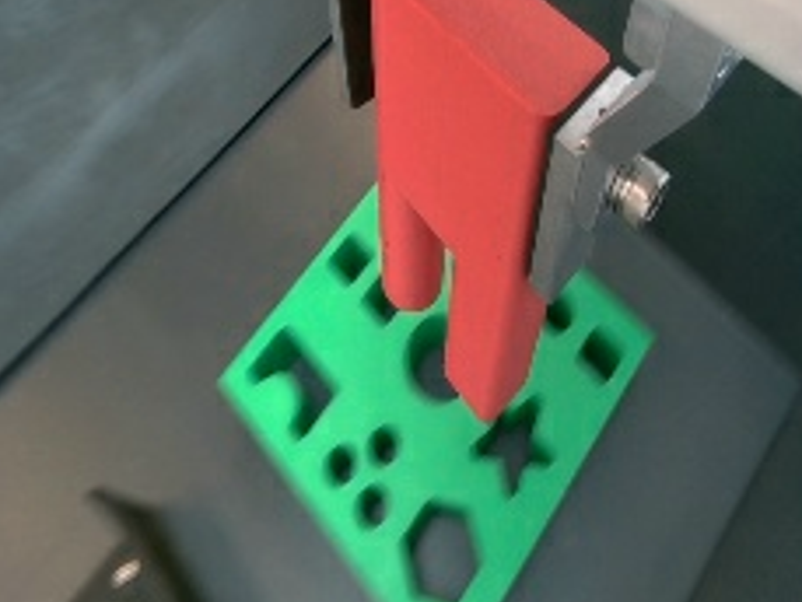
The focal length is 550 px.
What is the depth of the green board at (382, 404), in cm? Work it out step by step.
Actual size ≈ 23.7 cm
Edges: (260, 333), (557, 506)
Apparent size = sqrt((557 - 260)^2 + (506 - 333)^2) = 344 px
Depth = focal length * actual size / apparent size = 550 * 23.7 / 344 = 37.9 cm
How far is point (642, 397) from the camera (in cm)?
43.5
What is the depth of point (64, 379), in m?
0.472
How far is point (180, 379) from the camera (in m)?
0.466
